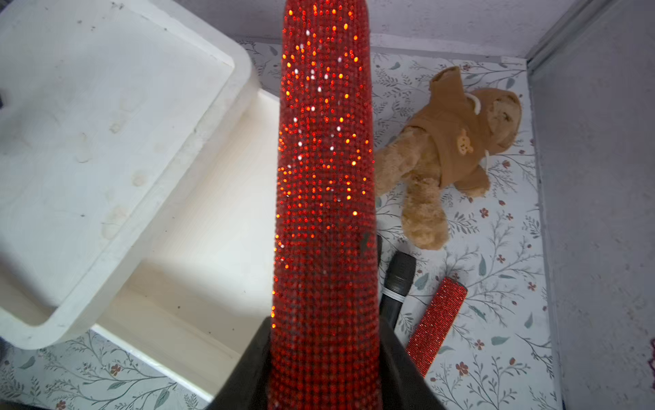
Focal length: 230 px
> The bear located at x=442, y=156 vs the lifted red microphone located at x=324, y=213: how much deeper into the scene is the first? Report lengths in millimetres. A rough figure will do. Digits only.
288
> How much extra distance from the camera does the black microphone located at x=396, y=280 have compared with point x=127, y=145? Report lengths in millimetres. A rough figure will do. Digits only.
162
> is point x=82, y=377 closer than 200 millimetres to the camera
(Y/N)
N
